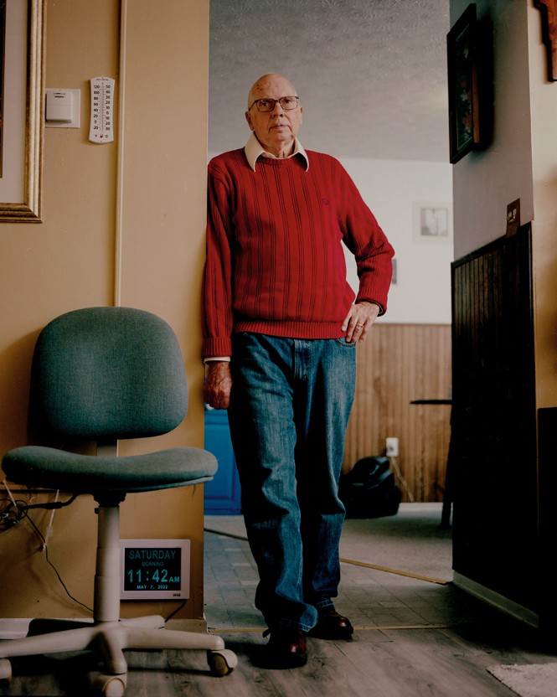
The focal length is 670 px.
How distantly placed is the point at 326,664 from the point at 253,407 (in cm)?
65

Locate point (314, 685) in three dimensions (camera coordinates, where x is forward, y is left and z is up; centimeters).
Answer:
(149, -8, -75)

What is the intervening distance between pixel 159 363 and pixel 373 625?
0.99 metres

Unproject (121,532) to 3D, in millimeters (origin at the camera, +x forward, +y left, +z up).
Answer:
(1894, 440, -517)

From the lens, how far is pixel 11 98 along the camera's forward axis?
6.21 ft

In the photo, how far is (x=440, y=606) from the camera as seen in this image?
7.23 feet

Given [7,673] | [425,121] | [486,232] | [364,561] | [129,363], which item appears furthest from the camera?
[425,121]

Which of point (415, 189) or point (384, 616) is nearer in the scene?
point (384, 616)

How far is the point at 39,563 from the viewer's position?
1.86m

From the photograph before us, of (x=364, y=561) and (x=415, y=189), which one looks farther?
(x=415, y=189)

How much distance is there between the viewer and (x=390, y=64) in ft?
12.0

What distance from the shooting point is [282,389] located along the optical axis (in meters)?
1.80

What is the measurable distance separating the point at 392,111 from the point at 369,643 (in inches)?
135

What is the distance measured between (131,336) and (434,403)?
252 centimetres

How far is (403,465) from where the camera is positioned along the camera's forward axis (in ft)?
16.4

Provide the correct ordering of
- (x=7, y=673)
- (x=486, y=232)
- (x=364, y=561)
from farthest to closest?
(x=364, y=561), (x=486, y=232), (x=7, y=673)

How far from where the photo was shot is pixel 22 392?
6.25 ft

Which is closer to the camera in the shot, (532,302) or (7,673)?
(7,673)

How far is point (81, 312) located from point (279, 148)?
28.1 inches

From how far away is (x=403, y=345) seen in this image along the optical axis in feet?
16.6

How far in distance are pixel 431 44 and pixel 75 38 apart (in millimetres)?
2157

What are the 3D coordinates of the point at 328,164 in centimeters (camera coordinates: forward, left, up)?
(197, -15, 54)

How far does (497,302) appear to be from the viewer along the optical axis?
224 cm
